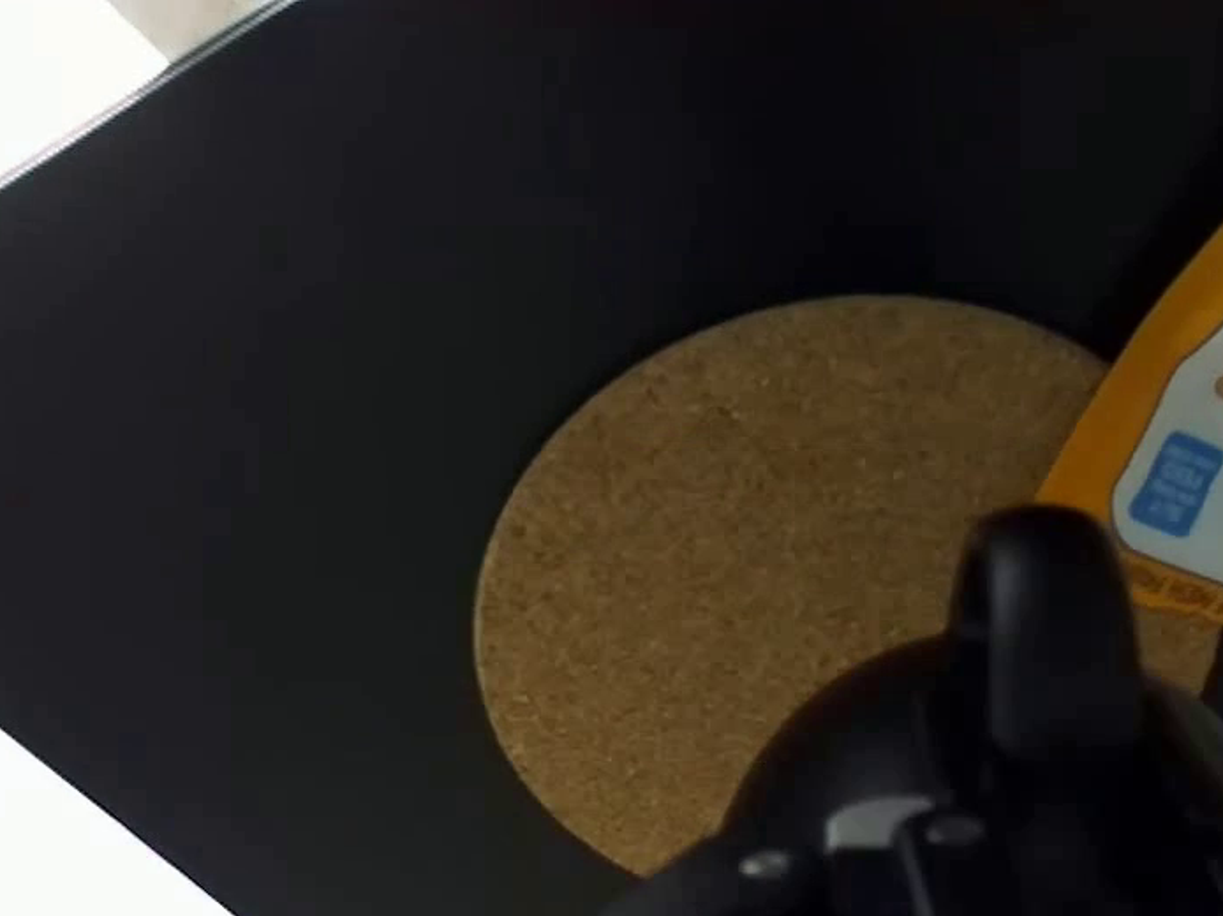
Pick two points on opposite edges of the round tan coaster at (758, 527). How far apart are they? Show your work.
True size ≈ 15.3 cm
Opposite edges: (500, 748), (992, 312)
Size in pixels = √((992 - 500)² + (748 - 312)²) = 657 px
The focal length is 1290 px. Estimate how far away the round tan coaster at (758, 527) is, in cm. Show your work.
Distance = focal length × true size / size in pixels = 1290 × 15.3 / 657 = 30.0 cm
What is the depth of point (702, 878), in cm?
11.8
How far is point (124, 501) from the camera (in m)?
0.276
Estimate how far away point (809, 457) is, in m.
0.274
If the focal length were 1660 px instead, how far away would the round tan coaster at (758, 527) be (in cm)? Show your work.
Distance = focal length × true size / size in pixels = 1660 × 15.3 / 657 = 38.7 cm
